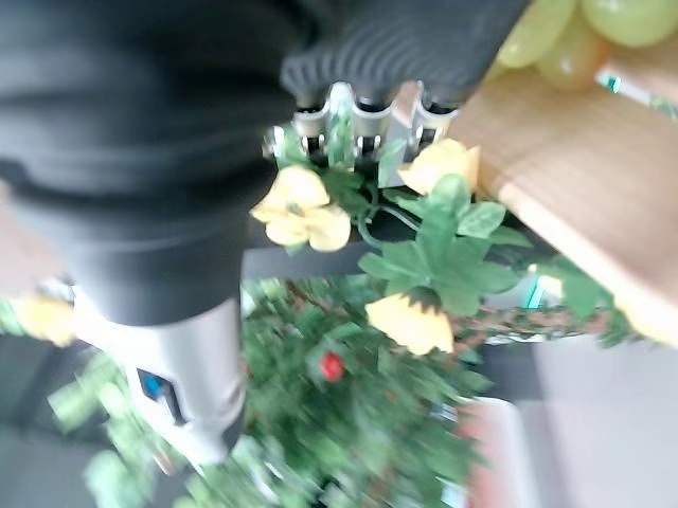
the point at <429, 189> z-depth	210 millimeters
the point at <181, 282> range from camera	83 millimeters
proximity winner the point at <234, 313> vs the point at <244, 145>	the point at <244, 145>
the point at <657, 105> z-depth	203 millimeters
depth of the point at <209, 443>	170 millimeters
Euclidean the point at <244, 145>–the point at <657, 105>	273 millimeters
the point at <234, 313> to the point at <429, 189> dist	155 millimeters
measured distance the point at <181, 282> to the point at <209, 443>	124 millimeters
